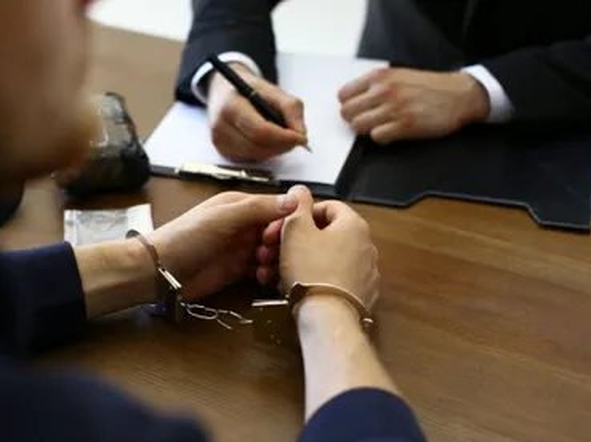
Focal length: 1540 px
how long is the black ballpoint pen near (250, 95)
Give it in m.
0.15 m
Tell me how far into the scene the white shirt cuff near (210, 69) sits, measured from the camera. Give it in m.
1.71 m
Width across the white shirt cuff near (210, 69), please. Give it in m.
0.07 m
How far does the black ballpoint pen near (250, 95) lie from the point of view of this shot? Give it in m.
1.66 m
